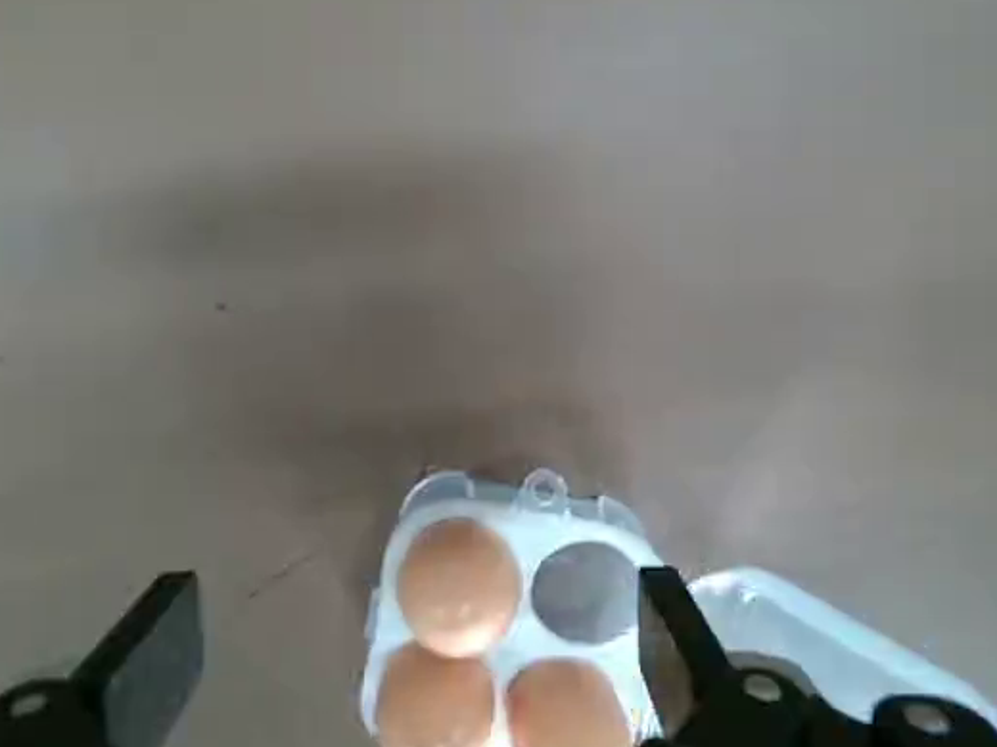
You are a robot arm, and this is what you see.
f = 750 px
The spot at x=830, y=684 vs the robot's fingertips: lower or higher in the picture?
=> Lower.
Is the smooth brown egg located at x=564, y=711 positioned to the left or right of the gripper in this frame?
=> Right.
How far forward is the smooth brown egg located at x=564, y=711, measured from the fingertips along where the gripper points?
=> 90 mm.
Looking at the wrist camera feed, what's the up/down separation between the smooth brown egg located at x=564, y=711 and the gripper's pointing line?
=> Down by 95 mm.
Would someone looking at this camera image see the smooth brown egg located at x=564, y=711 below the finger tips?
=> Yes.
